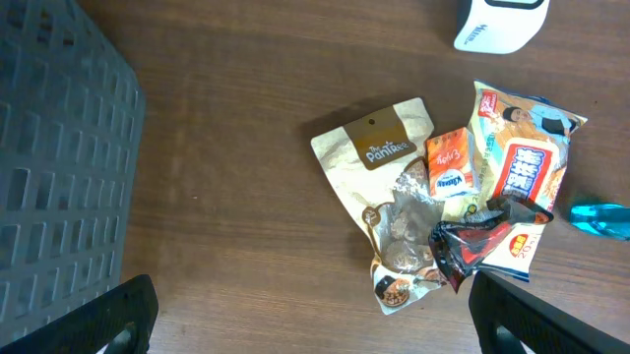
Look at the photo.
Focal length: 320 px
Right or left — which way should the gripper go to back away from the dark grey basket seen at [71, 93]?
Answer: Right.
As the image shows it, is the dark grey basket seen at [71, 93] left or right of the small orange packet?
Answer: Left.
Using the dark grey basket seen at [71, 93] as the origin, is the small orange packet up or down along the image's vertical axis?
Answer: Down.
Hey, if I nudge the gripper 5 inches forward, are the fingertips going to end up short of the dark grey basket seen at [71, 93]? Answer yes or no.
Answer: Yes.
